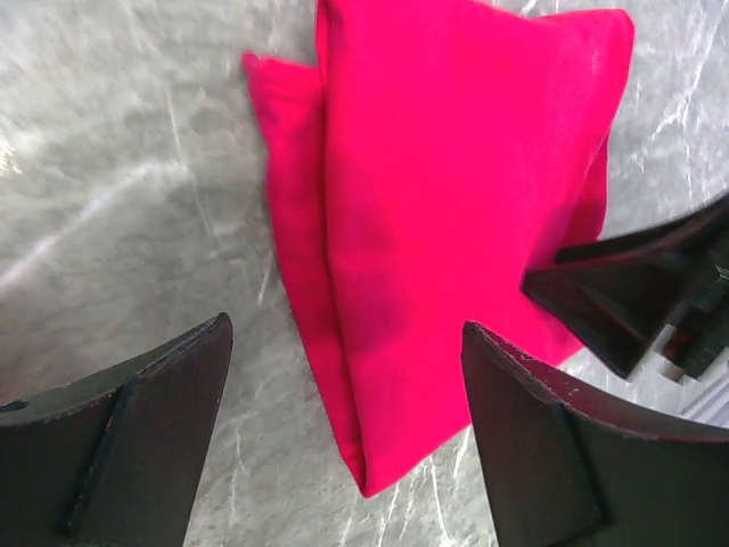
[INFO] true distance pixel (519, 419) to pixel (596, 133): 25.8 cm.
[INFO] true distance pixel (283, 62) to pixel (361, 339): 12.3 cm.
[INFO] true distance pixel (627, 354) to pixel (211, 277): 20.6 cm.
[INFO] larger camera distance pixel (596, 133) or pixel (519, 419): Pixel (596, 133).
[INFO] pixel (211, 277) depth: 18.2 cm.
[INFO] pixel (283, 62) distance from lens: 17.7 cm.
[INFO] distance from camera to pixel (261, 130): 18.4 cm.
[INFO] pixel (361, 339) camera distance: 20.9 cm.
